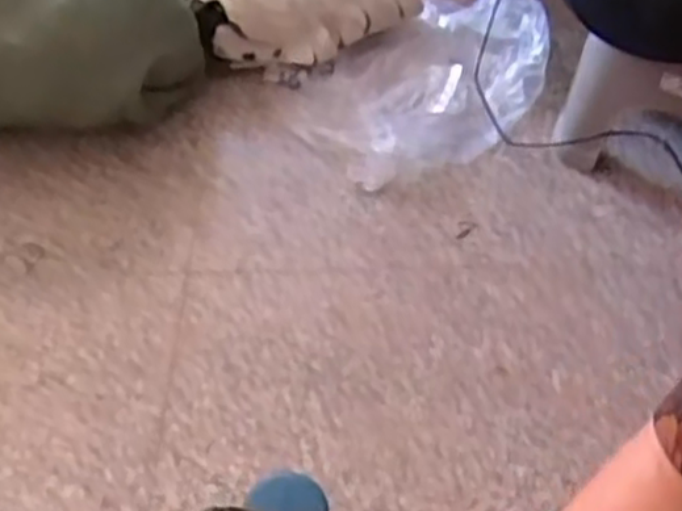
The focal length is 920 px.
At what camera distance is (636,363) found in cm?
103.1

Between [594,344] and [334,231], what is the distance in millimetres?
348

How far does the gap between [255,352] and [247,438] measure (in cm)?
10.9

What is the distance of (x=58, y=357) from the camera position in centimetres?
105.8

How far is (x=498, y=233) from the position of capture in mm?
1170

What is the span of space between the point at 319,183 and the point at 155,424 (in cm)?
39.5

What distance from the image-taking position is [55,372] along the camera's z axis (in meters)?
1.043

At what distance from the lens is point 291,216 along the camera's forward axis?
1.172m

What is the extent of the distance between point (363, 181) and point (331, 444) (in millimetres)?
385

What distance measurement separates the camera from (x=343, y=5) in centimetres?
137.3

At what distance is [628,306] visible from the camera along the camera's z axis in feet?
3.587

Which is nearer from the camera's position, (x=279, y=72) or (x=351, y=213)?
(x=351, y=213)

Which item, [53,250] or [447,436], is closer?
[447,436]

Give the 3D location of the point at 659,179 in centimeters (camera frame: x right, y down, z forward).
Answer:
(43.2, -10.3, 122.5)

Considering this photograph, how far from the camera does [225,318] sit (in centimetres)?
108.8

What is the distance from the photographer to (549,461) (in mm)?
954

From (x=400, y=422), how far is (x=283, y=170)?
1.364ft

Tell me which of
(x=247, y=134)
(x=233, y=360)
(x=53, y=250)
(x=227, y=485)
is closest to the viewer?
(x=227, y=485)

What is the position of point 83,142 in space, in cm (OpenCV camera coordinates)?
(-35.5, -15.7, 129.9)

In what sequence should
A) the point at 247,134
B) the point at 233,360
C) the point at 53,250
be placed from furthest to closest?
the point at 247,134, the point at 53,250, the point at 233,360

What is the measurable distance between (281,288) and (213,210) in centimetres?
17.1

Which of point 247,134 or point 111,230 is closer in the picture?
point 111,230

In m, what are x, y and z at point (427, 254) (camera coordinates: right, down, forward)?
(0.109, -0.002, 1.146)
